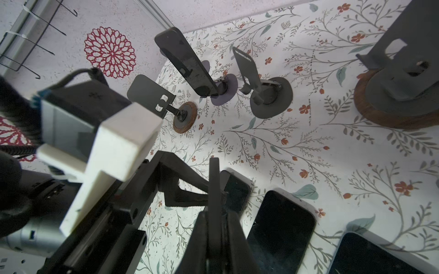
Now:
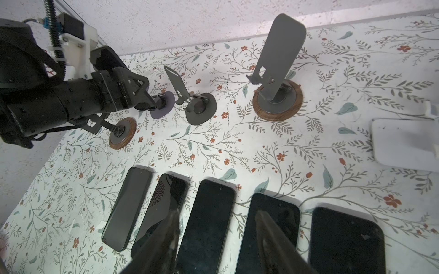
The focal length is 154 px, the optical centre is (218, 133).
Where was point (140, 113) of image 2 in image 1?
[201, 98]
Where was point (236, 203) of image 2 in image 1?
[316, 233]
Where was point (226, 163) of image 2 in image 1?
[302, 175]
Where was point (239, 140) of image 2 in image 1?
[326, 147]
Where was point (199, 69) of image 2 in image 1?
[270, 44]
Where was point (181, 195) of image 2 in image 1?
[242, 199]
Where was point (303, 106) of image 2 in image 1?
out of view
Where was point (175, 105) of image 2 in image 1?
[238, 91]
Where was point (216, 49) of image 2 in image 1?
[297, 14]
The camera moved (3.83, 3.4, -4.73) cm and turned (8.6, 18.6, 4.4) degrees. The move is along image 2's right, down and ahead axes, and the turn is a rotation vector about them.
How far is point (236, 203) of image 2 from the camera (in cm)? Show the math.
Same point in image 1: (316, 233)
Lens distortion: small, but non-square pixels can throw off triangulation
Depth ≈ 25.8 cm
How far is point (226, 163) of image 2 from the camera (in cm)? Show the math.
Same point in image 1: (302, 175)
Lens distortion: small
Without the rotation = (302, 175) rotated by (-8.6, -18.6, -4.4) degrees = (251, 190)
Disparity in y = 190 - 163 = 27 px
Pixels from centre = 190 - 133 = 57 px
Depth = (focal length * move down - pixels from centre * move ahead) / disparity = (154 * 3.4 - 57 * (-4.73)) / 27 = (523.6 - (-269.61)) / 27 = 793.21 / 27 = 29.4 cm
